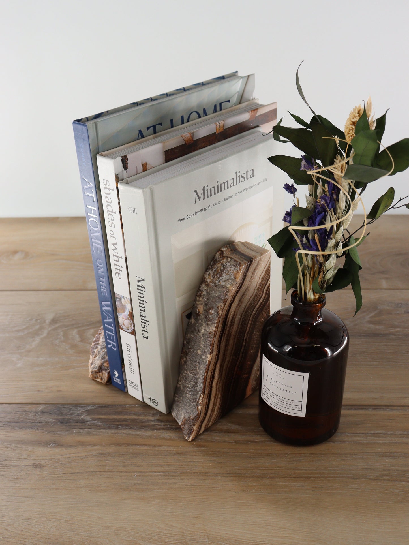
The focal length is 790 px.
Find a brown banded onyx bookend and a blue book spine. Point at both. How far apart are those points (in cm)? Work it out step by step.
Brown banded onyx bookend: pixel (224, 337), depth: about 77.7 cm
Blue book spine: pixel (98, 254), depth: about 78.5 cm
Gap in the image plane: about 14.8 cm
Depth gap = 78.5 - 77.7 = 0.8 cm
Total distance = sqrt(gap in the image plane^2 + depth gap^2) = sqrt(14.8^2 + 0.8^2) = 14.8 cm
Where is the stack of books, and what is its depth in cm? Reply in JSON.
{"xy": [171, 213], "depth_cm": 73.2}
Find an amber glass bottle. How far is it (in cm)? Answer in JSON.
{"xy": [302, 373], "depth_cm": 72.6}
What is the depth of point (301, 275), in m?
0.72
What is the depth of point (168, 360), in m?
0.79
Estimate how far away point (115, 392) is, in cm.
85.3
